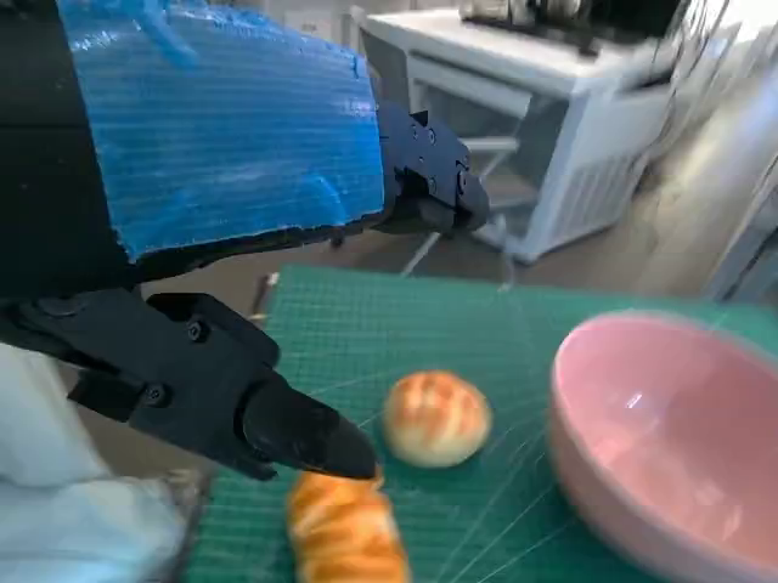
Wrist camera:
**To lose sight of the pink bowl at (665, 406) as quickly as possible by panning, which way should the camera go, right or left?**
Left

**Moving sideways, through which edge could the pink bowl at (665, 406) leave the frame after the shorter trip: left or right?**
Right

